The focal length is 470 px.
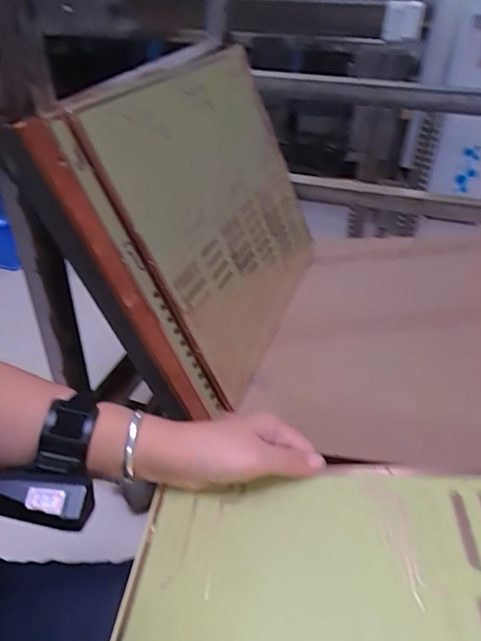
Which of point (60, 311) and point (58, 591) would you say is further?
point (60, 311)

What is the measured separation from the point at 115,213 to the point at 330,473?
365mm

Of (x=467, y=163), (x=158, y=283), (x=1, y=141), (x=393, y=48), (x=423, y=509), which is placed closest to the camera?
(x=423, y=509)

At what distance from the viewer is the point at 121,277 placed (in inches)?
21.24

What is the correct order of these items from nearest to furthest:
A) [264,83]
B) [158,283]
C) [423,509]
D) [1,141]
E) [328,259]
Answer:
[423,509], [1,141], [158,283], [264,83], [328,259]

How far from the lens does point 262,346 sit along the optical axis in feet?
2.441

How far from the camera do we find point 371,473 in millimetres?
359

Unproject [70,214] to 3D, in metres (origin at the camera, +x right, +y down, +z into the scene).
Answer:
(-0.181, -0.112, 0.496)

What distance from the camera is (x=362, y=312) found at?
87.3 centimetres

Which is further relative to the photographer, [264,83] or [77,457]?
[264,83]

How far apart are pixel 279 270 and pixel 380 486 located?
0.620 meters

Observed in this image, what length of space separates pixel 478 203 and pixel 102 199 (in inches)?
30.82

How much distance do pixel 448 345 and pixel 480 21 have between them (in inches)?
46.74

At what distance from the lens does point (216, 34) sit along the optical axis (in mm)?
860

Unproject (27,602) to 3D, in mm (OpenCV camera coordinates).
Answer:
(-165, 218, 362)

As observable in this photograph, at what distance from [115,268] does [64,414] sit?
0.743ft

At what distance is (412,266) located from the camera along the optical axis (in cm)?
96.6

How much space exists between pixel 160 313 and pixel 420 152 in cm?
150.3

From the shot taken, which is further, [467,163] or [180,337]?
[467,163]

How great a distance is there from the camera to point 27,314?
1486 mm

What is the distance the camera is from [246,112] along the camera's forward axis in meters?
0.846

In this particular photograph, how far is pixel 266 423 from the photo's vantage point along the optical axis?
1.222 ft

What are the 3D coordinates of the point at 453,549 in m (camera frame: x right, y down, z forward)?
(0.139, 0.150, 0.306)
